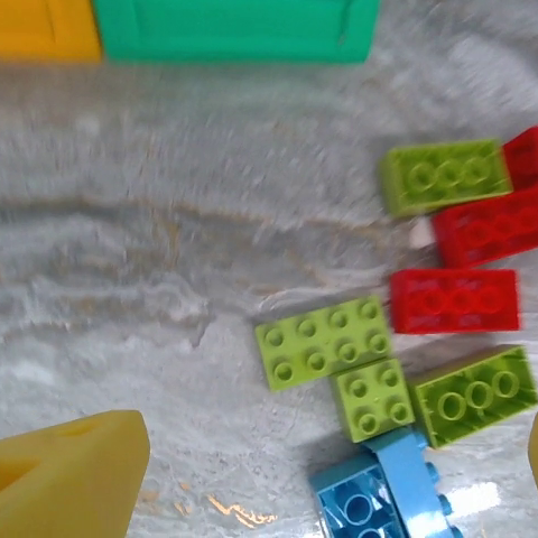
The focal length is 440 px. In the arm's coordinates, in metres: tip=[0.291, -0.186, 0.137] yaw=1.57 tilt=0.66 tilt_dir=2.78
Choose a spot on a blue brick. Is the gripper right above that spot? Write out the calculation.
Blue brick: at (382, 493)
Going straight down, the gripper lands at: (272, 386)
Error right in the picture ≈ 0.049 m
Error up in the picture ≈ -0.048 m
Picture right, in the arm's axes = (cos(yaw), sin(yaw)) = (cos(1.57), sin(1.57)) = (0.001, 1.000)
Picture up, in the arm's axes = (-sin(yaw), cos(yaw)) = (-1.000, 0.001)
Move = error right × picture right + error up × picture up = 0.049 × (0.001, 1.000) + (-0.048) × (-1.000, 0.001) = (0.048, 0.049) m
Goal = tip + move = (0.291, -0.186) + (0.048, 0.049) = (0.339, -0.137) m
Distance to move = √(0.048² + 0.049²) = 0.069 m
Lined up (within 0.02 m)? 0.069 ≥ 0.02, so no
